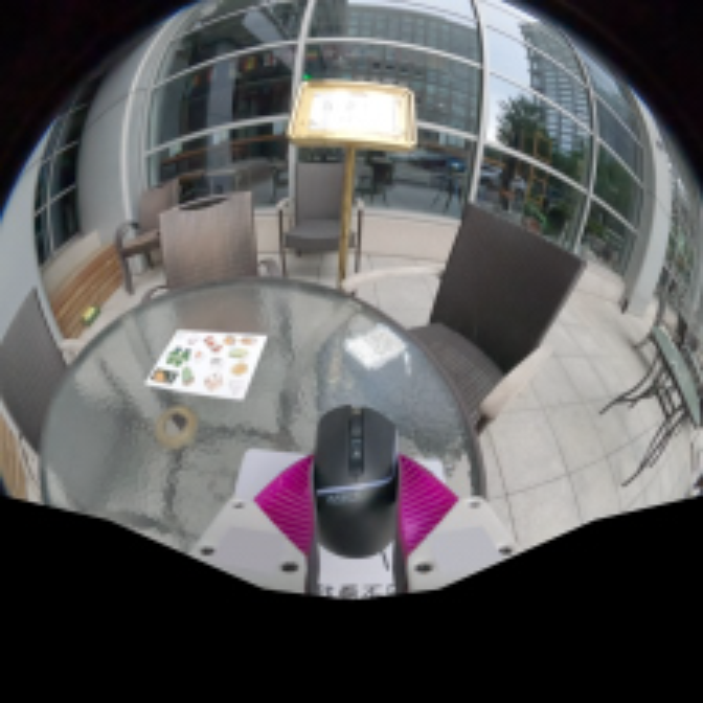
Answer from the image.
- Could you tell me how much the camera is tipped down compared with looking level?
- 43°.
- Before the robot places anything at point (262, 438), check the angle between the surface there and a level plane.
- 0°.
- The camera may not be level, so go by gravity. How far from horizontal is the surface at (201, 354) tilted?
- 0°.
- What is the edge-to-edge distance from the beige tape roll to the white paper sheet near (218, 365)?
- 3.2 cm.
